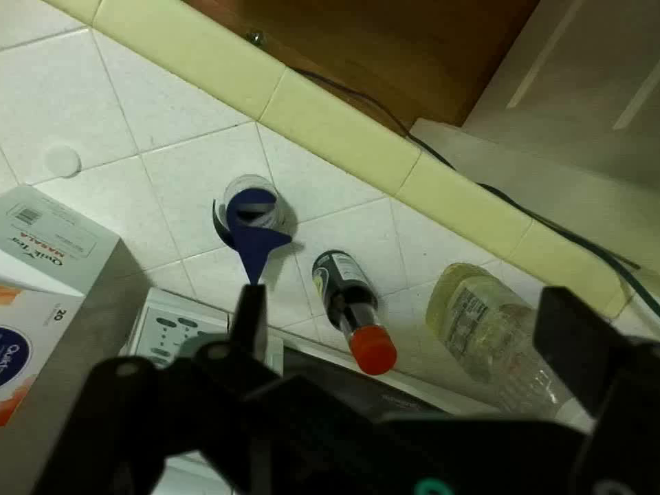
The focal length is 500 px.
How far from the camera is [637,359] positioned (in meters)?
0.12

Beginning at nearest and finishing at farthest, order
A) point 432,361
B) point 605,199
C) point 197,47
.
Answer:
point 197,47 → point 432,361 → point 605,199

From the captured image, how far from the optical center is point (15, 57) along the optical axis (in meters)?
0.40

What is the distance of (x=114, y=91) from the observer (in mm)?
429

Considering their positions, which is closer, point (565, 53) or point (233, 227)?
point (233, 227)

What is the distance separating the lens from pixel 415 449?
0.256 feet

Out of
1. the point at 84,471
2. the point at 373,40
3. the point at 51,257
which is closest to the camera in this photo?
the point at 84,471

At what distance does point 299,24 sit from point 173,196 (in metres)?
0.99

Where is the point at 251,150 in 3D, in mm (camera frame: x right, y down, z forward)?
(-74, -91, 472)

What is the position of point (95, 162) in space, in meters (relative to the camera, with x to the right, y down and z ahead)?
(-0.213, -0.077, 0.448)

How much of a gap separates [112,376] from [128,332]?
1.472 ft

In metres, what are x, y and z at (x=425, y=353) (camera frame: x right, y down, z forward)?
(0.113, 0.125, 0.600)

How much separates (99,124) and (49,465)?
1.365 ft

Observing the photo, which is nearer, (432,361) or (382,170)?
(382,170)

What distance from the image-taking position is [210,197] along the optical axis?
48.1 cm

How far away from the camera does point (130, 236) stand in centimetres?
48.0

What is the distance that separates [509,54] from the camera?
56.56 inches

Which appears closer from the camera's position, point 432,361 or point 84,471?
point 84,471

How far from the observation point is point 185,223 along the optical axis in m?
0.49

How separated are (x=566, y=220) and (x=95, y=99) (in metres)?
0.68

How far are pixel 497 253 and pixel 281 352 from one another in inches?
10.55

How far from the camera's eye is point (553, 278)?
1.956 feet

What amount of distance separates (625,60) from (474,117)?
43.7cm
